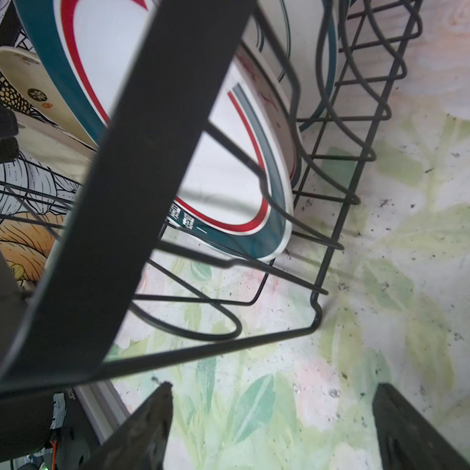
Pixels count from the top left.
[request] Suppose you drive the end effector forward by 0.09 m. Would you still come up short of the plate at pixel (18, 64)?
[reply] Yes.
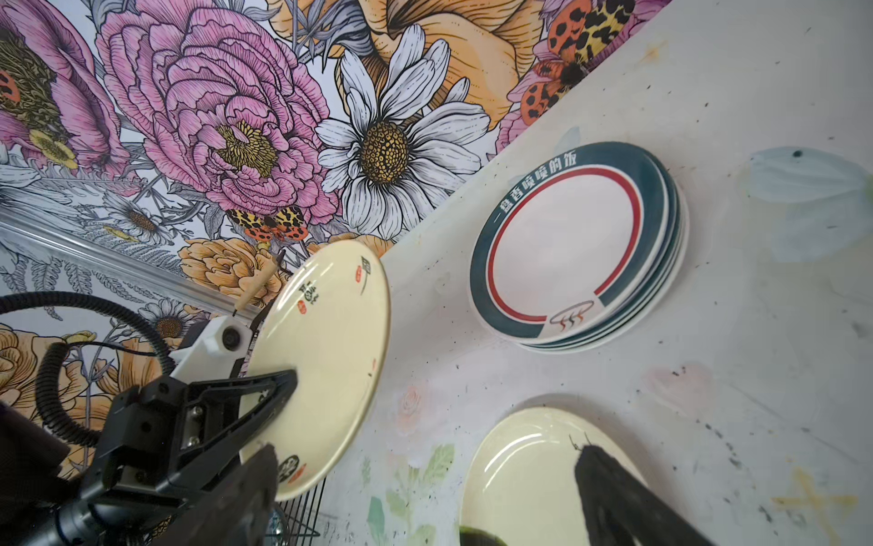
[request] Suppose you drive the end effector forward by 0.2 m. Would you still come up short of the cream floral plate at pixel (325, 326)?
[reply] No.
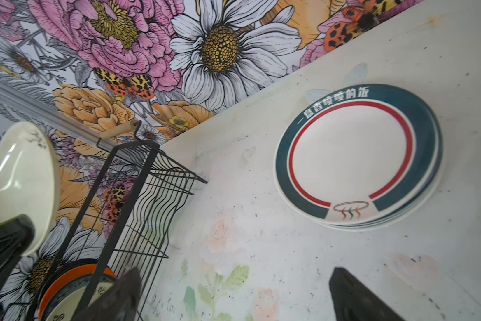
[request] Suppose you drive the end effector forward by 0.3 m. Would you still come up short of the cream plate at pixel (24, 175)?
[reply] No.
